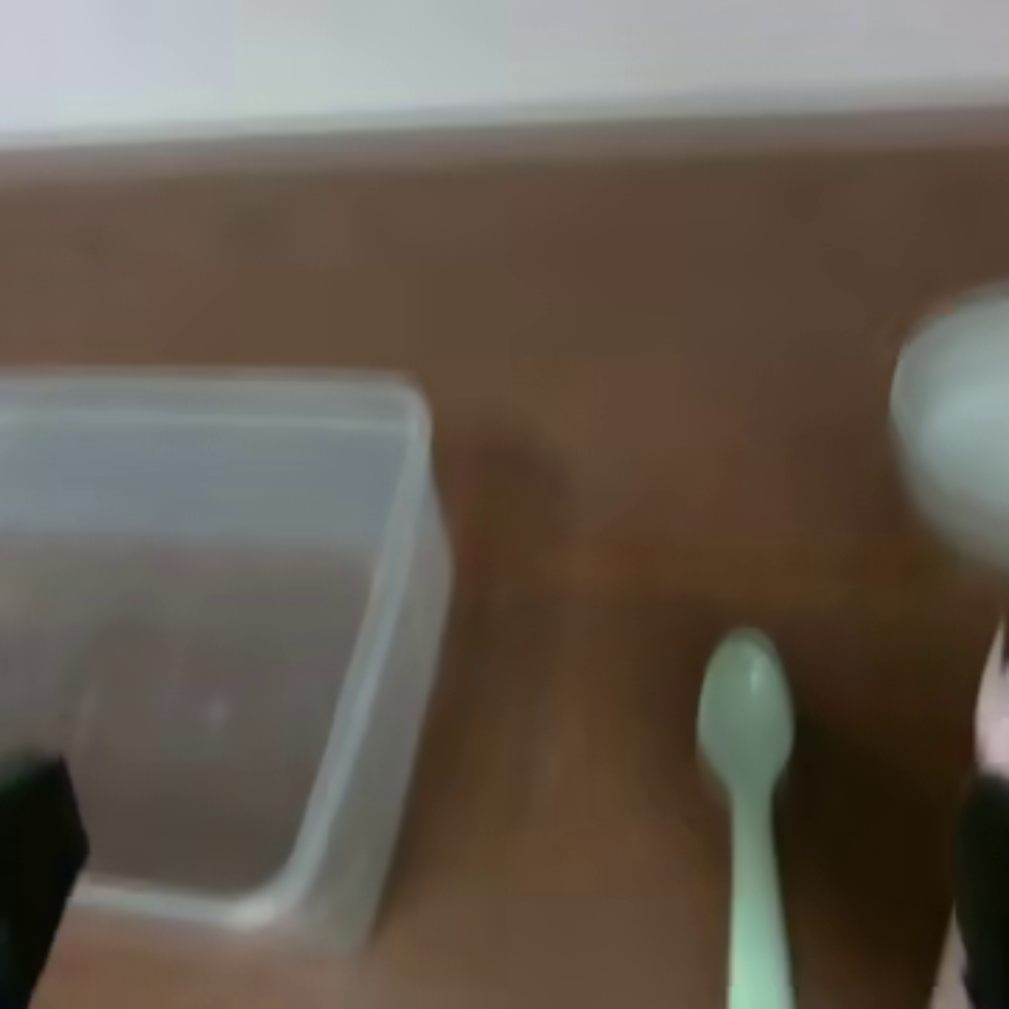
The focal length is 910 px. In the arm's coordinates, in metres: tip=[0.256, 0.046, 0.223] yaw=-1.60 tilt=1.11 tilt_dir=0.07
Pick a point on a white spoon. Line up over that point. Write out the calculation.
White spoon: at (741, 730)
Going straight down, the gripper lands: below the picture
Gap right in the picture ≈ 0.043 m
Gap up in the picture ≈ 0.107 m
Picture right, in the arm's axes = (cos(yaw), sin(yaw)) = (cos(-1.60), sin(-1.60)) = (-0.029, -1.000)
Picture up, in the arm's axes = (-sin(yaw), cos(yaw)) = (1.000, -0.029)
Move = gap right · picture right + gap up · picture up = 0.043 · (-0.029, -1.000) + 0.107 · (1.000, -0.029) = (0.106, -0.046) m
New position = tip + move = (0.256, 0.046) + (0.106, -0.046) = (0.362, 0.000) m
Length of the move = √(0.106² + (-0.046)²) = 0.116 m
Already lined up (within 0.02 m)? 0.116 ≥ 0.02, so no
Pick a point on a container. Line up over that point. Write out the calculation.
Container: at (130, 556)
Going straight down, the gripper lands: below the picture
Gap right in the picture ≈ -0.221 m
Gap up in the picture ≈ 0.215 m
Picture right, in the arm's axes = (cos(yaw), sin(yaw)) = (cos(-1.60), sin(-1.60)) = (-0.029, -1.000)
Picture up, in the arm's axes = (-sin(yaw), cos(yaw)) = (1.000, -0.029)
Move = gap right · picture right + gap up · picture up = -0.221 · (-0.029, -1.000) + 0.215 · (1.000, -0.029) = (0.221, 0.215) m
New position = tip + move = (0.256, 0.046) + (0.221, 0.215) = (0.477, 0.261) m
Length of the move = √(0.221² + 0.215²) = 0.308 m
Already lined up (within 0.02 m)? 0.308 ≥ 0.02, so no
